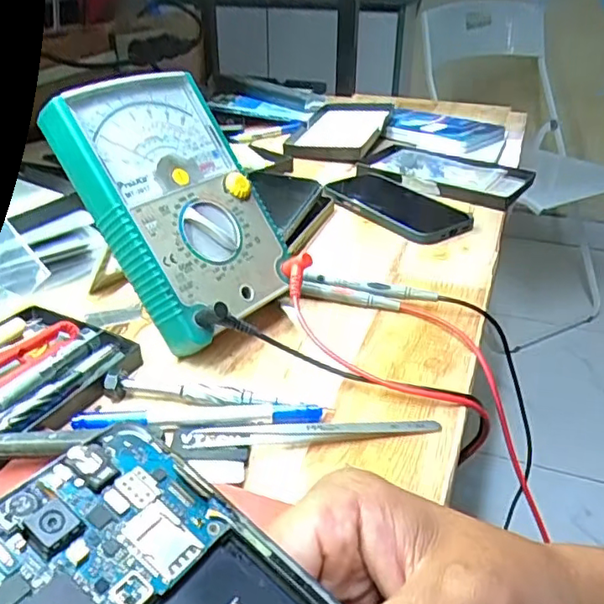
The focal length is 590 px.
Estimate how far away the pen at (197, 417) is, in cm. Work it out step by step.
Edge pixels: (70, 422), (324, 411)
Real size across the line of sight: about 13.6 cm
Apparent size = sqrt((324 - 70)^2 + (422 - 411)^2) = 254 px
Distance = focal length * real size / apparent size = 590 * 13.6 / 254 = 31.6 cm
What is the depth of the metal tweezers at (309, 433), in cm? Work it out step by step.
Edge pixels: (179, 439), (441, 428)
Real size across the line of sight: about 13.8 cm
Apparent size = sqrt((441 - 179)^2 + (439 - 428)^2) = 262 px
Distance = focal length * real size / apparent size = 590 * 13.8 / 262 = 31.1 cm
